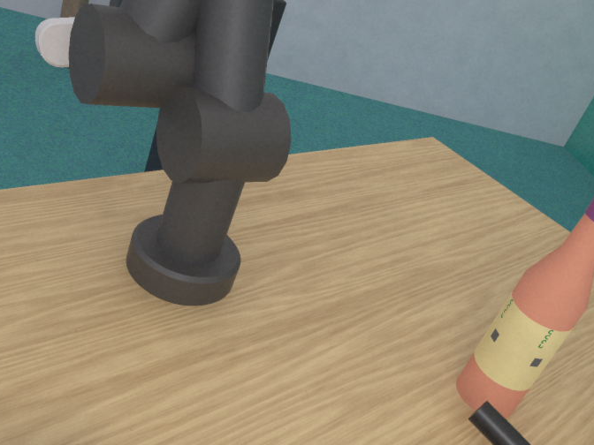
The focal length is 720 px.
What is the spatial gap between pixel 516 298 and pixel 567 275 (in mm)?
51

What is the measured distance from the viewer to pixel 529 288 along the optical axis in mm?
625

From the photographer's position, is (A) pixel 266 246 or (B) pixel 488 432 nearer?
(B) pixel 488 432

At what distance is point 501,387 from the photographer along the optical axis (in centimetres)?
66.2

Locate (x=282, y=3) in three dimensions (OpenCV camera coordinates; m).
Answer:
(-0.046, -0.685, 2.243)

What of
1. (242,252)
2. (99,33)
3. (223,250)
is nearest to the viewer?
(99,33)

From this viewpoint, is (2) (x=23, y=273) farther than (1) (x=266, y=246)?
No

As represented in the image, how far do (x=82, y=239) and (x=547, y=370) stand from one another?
0.508 metres

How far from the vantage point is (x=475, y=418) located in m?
0.571

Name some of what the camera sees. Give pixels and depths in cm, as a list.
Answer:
- bottle [540, 313]: 62.0 cm

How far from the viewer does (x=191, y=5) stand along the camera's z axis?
58.2 cm

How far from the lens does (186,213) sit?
25.02 inches

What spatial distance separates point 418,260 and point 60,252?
16.88 inches

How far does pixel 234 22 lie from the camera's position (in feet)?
1.889

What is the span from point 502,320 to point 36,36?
0.534 m

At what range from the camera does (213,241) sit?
2.159 feet

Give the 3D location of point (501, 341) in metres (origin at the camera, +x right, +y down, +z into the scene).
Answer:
(0.185, 0.107, 0.651)

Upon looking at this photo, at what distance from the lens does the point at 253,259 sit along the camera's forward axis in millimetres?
766
